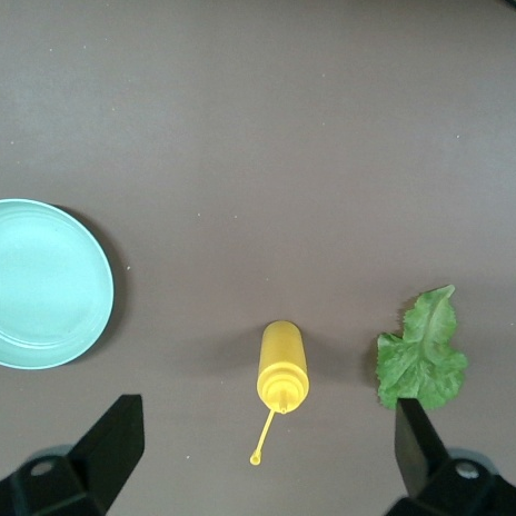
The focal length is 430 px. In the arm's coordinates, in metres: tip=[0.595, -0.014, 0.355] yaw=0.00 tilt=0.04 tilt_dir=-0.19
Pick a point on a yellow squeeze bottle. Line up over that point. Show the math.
Yellow squeeze bottle: at (283, 379)
Spot straight below the gripper: (279, 264)
Gap right in the image ≈ 0.003 m
Gap up in the image ≈ -0.083 m
Image right, in the arm's axes = (cos(yaw), sin(yaw)) = (cos(0.00), sin(0.00)) = (1.000, 0.000)
Image up, in the arm's axes = (-sin(yaw), cos(yaw)) = (0.000, 1.000)
Move = gap right × image right + gap up × image up = 0.003 × (1.000, 0.000) + (-0.083) × (0.000, 1.000) = (0.003, -0.083) m
Target = tip + move = (0.595, -0.014) + (0.003, -0.083) = (0.598, -0.097) m
Distance to move = √(0.003² + (-0.083)²) = 0.083 m
Lined up to begin with (within 0.02 m)? 0.083 ≥ 0.02, so no
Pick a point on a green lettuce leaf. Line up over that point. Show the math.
Green lettuce leaf: at (422, 368)
Spot straight below the gripper: (279, 264)
Gap right in the image ≈ 0.176 m
Gap up in the image ≈ -0.134 m
Image right, in the arm's axes = (cos(yaw), sin(yaw)) = (cos(0.00), sin(0.00)) = (1.000, 0.000)
Image up, in the arm's axes = (-sin(yaw), cos(yaw)) = (0.000, 1.000)
Move = gap right × image right + gap up × image up = 0.176 × (1.000, 0.000) + (-0.134) × (0.000, 1.000) = (0.176, -0.134) m
Target = tip + move = (0.595, -0.014) + (0.176, -0.134) = (0.771, -0.148) m
Distance to move = √(0.176² + (-0.134)²) = 0.221 m
Lined up to begin with (within 0.02 m)? 0.221 ≥ 0.02, so no
